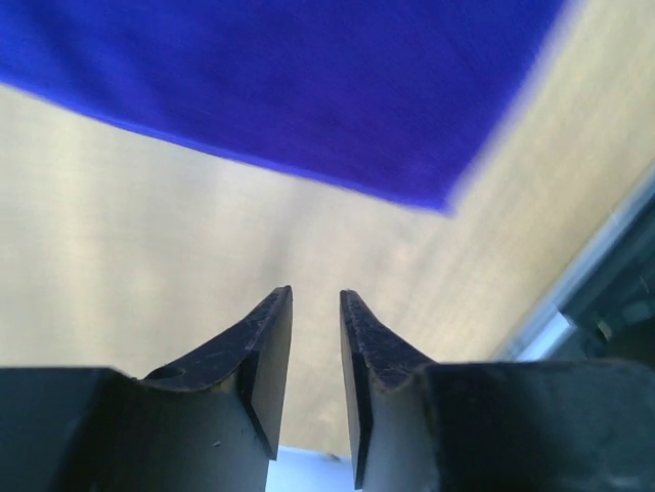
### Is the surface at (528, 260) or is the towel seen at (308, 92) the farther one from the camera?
The surface at (528, 260) is deeper.

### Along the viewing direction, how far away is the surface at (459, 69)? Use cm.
The surface at (459, 69) sits about 18.1 centimetres away.

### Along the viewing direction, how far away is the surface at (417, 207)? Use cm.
Maybe 22.2 centimetres.

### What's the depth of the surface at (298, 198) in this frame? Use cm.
Depth: 22.0 centimetres.

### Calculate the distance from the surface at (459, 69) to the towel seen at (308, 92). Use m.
Somewhere around 0.070 metres.

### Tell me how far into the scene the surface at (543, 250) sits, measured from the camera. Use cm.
23.6 centimetres, roughly.

